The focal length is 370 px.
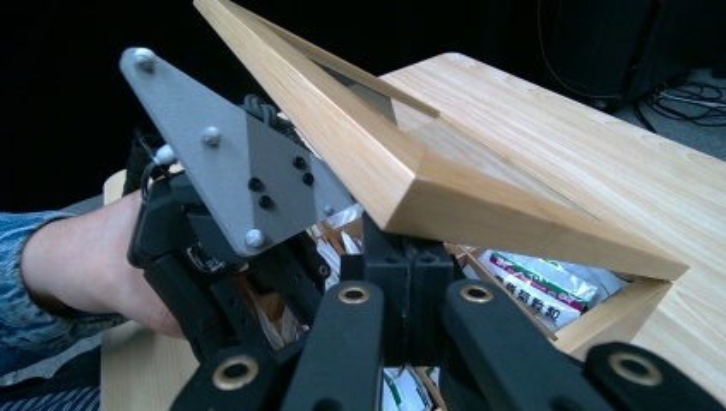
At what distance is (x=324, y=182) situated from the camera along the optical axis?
0.161m

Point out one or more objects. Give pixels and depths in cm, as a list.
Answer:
- raised glazed lid [403, 184]: 7.8 cm

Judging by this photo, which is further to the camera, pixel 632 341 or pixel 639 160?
pixel 639 160

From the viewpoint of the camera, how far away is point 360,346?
58mm

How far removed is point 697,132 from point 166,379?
1.952 meters

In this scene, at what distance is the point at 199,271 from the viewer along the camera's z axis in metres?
0.160

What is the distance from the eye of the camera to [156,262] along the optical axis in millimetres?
148

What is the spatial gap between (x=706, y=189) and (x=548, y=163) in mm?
139

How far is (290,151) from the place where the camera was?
0.151 meters

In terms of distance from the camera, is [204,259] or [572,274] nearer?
[204,259]

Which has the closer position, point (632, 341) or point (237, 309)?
point (237, 309)

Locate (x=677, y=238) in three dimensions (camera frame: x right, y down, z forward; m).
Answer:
(0.270, 0.029, 0.317)

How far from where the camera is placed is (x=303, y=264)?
7.70 inches

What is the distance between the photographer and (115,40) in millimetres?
1070

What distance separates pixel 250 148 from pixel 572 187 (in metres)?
0.350

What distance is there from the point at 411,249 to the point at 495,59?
160.0 cm

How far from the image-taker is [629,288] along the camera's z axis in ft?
0.683

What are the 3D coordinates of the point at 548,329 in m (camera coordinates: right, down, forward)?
(0.100, 0.067, 0.198)
